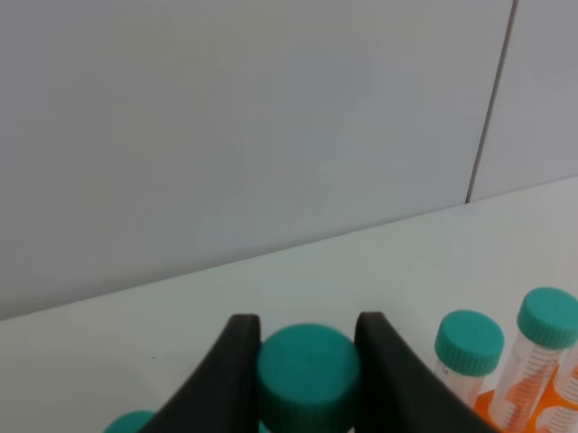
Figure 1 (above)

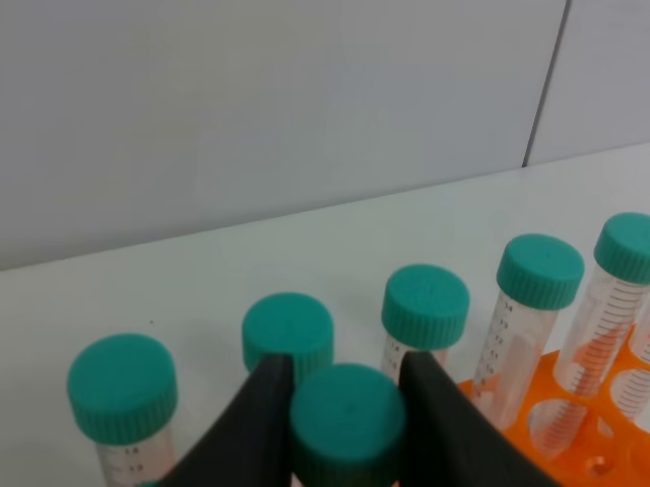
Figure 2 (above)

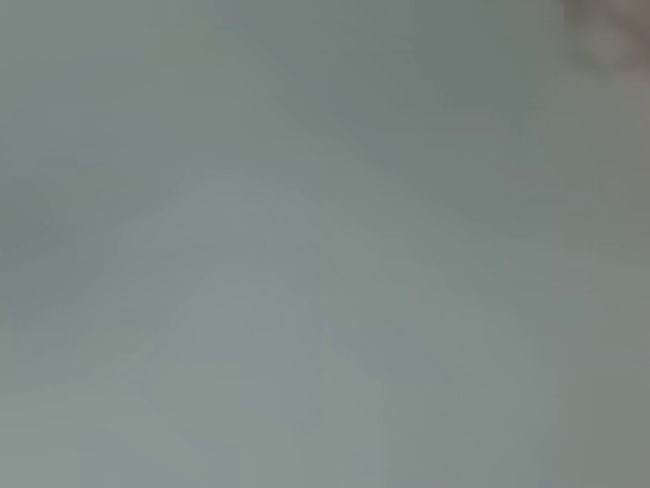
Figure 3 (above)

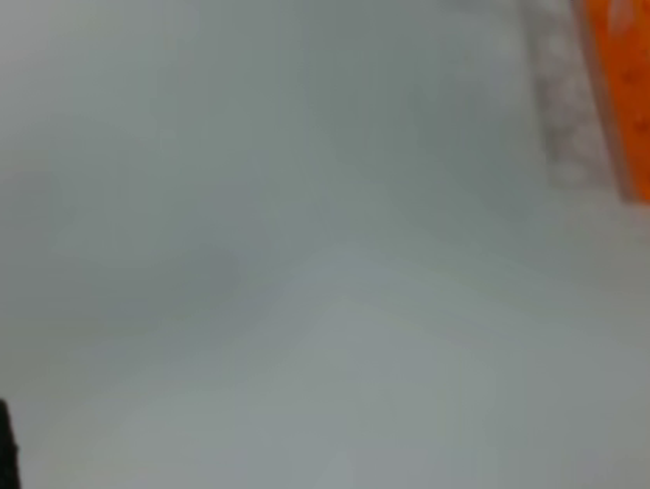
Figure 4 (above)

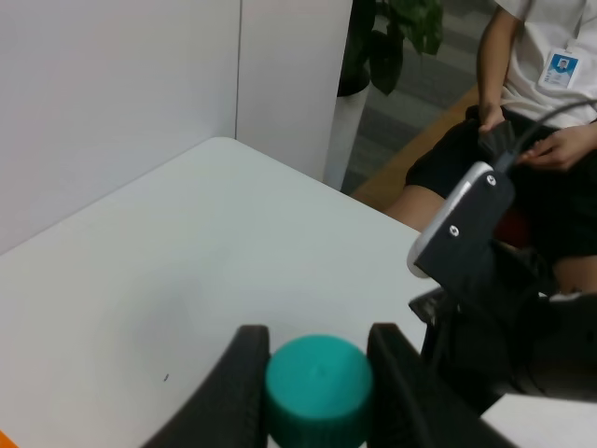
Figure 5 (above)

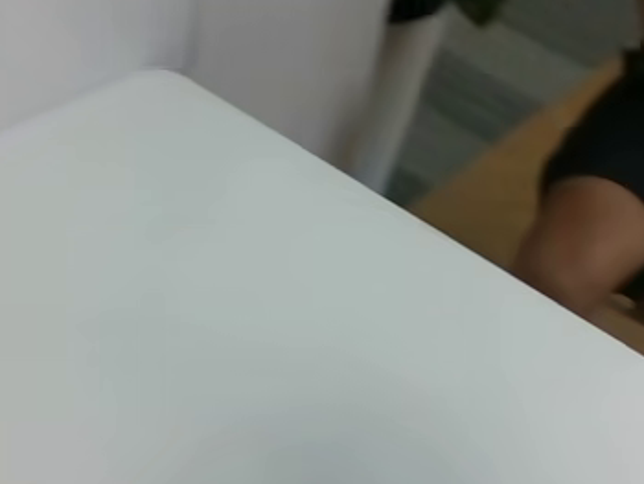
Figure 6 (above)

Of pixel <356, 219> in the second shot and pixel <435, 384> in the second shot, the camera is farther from pixel <356, 219> in the second shot.
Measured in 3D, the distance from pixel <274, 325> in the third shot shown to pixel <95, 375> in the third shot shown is 5 cm.
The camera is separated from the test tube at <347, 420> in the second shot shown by 10 cm.
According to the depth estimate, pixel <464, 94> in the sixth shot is 219 cm from the camera.
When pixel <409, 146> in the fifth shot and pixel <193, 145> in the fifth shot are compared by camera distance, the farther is pixel <409, 146> in the fifth shot.
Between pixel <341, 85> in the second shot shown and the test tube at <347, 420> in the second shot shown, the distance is 28 cm.
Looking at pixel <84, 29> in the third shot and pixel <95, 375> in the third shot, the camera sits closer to pixel <95, 375> in the third shot.
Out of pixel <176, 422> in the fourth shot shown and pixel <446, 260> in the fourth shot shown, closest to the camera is pixel <176, 422> in the fourth shot shown.
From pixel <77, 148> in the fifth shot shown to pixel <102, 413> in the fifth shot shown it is 27 cm.
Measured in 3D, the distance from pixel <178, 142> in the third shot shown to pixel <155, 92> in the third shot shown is 2 cm.
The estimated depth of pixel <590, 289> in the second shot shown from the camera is 20 cm.
